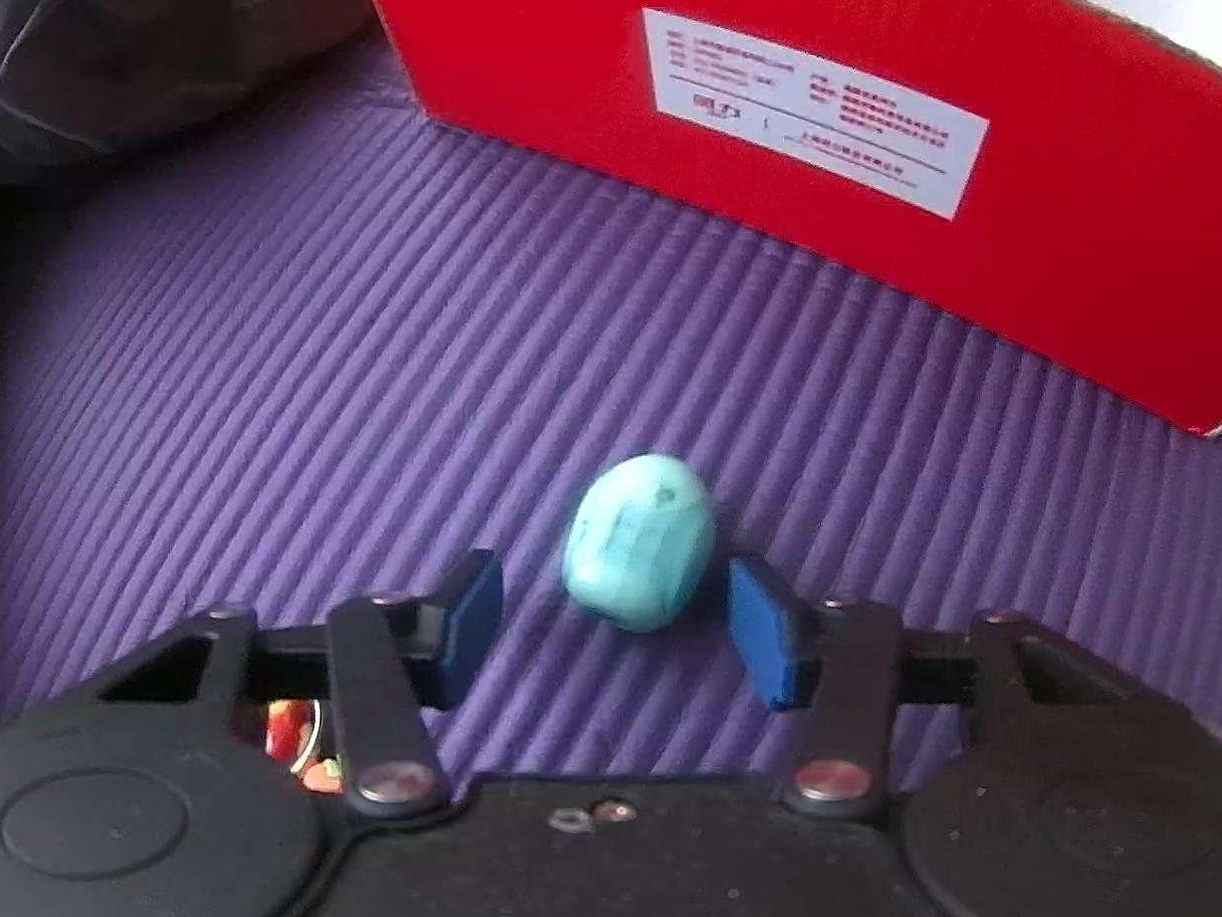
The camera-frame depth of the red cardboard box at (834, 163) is 16.5cm.
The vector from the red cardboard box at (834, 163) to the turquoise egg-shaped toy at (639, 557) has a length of 10.1cm.
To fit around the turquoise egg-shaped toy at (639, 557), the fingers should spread 3.0cm.
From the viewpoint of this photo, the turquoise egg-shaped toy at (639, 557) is 15.1cm away.
